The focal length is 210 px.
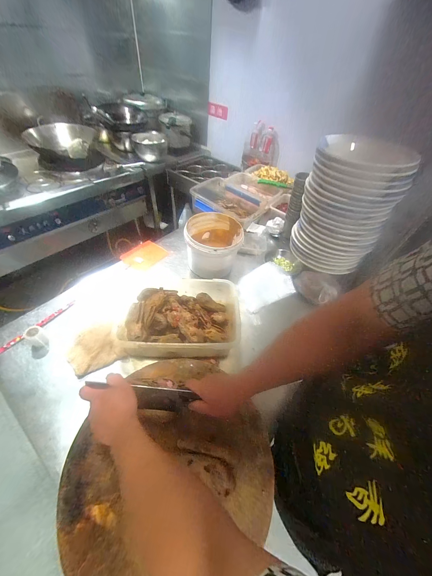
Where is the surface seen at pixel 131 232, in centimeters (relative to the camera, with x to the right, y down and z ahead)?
(-70.3, -46.1, 175.1)

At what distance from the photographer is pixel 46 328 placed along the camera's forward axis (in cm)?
64.5

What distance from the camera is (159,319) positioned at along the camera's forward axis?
63.2cm

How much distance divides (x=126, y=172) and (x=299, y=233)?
1.183m

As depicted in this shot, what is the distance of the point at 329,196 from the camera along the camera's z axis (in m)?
0.667

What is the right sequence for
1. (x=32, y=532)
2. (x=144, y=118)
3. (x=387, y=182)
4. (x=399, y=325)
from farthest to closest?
(x=144, y=118)
(x=32, y=532)
(x=387, y=182)
(x=399, y=325)

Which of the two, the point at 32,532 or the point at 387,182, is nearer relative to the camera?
the point at 387,182

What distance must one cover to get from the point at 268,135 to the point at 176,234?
1.062 m

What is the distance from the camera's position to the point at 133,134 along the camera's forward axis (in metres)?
1.397

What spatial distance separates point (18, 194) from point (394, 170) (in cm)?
169.3

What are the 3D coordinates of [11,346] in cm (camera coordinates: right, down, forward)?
(-57.9, 16.6, 59.8)

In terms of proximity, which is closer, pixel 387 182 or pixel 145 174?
pixel 387 182

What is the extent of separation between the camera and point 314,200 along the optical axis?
2.360ft

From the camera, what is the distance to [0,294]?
4.304 feet

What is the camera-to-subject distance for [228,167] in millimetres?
1864

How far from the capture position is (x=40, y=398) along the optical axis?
0.527m

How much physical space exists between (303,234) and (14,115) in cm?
200.8

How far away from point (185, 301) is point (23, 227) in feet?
3.619

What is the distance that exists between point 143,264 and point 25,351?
0.464 metres

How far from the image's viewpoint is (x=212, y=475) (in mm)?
385

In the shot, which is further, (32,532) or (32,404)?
(32,532)

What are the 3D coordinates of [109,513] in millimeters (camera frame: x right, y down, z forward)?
(-188, 397, 372)

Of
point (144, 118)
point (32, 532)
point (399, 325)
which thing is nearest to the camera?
point (399, 325)
